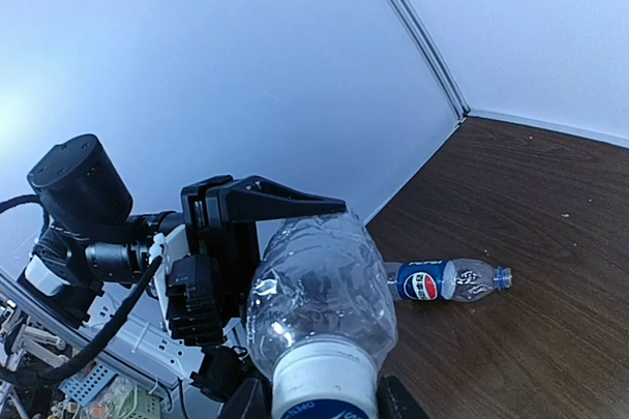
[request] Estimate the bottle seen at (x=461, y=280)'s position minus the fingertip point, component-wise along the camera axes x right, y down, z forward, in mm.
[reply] [203, 48, 359]
